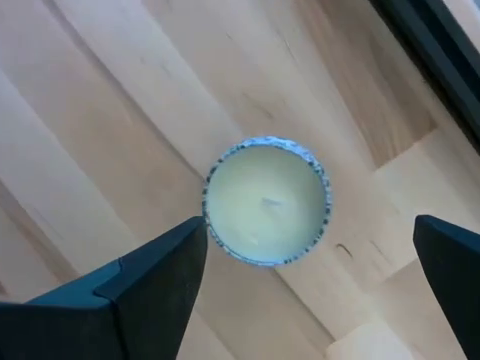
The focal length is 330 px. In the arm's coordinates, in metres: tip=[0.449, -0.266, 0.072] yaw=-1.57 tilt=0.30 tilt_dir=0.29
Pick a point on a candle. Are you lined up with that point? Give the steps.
Candle: pixel (265, 201)
Spot straight below the gripper: (318, 213)
Gap right in the picture ≈ -0.026 m
Gap up in the picture ≈ 0.005 m
Picture right, in the arm's axes = (cos(yaw), sin(yaw)) = (cos(-1.57), sin(-1.57)) = (0.001, -1.000)
Picture up, in the arm's axes = (-sin(yaw), cos(yaw)) = (1.000, 0.001)
Move = gap right × picture right + gap up × picture up = -0.026 × (0.001, -1.000) + 0.005 × (1.000, 0.001) = (0.005, 0.026) m
Goal = tip + move = (0.449, -0.266) + (0.005, 0.026) = (0.454, -0.240) m
Distance to move = √(0.005² + 0.026²) = 0.026 m
Lined up (within 0.02 m)? 0.026 ≥ 0.02, so no
